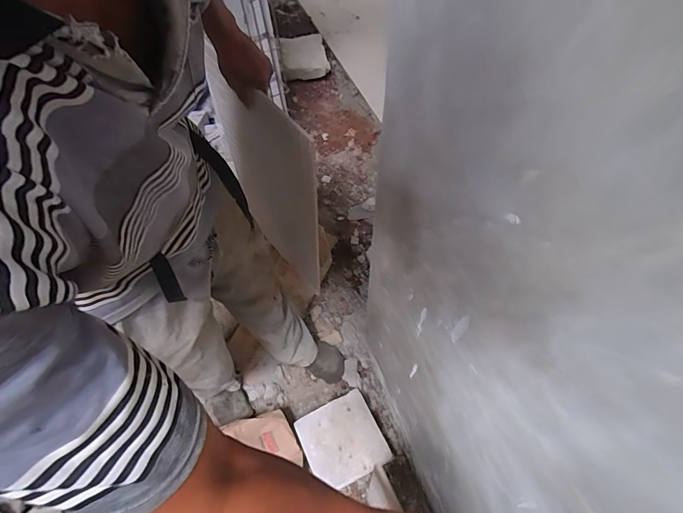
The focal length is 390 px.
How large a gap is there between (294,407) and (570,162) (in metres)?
1.081

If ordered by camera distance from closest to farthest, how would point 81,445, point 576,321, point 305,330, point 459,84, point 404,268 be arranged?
point 81,445
point 576,321
point 459,84
point 404,268
point 305,330

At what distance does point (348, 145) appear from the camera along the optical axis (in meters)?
1.682

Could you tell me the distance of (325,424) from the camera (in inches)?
41.15

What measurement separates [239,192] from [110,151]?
457 millimetres

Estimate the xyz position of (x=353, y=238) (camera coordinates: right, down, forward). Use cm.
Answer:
(4.3, -6.2, 137.9)

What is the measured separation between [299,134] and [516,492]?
1.859 ft

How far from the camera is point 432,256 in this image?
46.8 centimetres

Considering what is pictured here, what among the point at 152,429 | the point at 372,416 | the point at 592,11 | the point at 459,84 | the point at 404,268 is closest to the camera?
the point at 592,11

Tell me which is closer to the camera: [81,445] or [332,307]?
[81,445]

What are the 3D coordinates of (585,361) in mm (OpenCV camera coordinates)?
(173, 74, 274)

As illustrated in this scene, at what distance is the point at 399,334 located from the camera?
0.737 m

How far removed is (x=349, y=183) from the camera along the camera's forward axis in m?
1.500

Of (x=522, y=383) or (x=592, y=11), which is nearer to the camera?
(x=592, y=11)

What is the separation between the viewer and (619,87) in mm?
185

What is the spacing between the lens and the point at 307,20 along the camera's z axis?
6.395 feet

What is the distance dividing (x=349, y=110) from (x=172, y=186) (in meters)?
1.486

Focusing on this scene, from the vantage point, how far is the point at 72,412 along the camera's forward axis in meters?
0.205

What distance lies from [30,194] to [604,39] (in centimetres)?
28.2

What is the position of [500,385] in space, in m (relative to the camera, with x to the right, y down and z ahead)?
(0.169, 0.136, 0.411)

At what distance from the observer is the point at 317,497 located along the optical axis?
0.371 meters

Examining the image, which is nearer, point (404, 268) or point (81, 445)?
point (81, 445)

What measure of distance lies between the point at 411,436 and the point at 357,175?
94.5cm
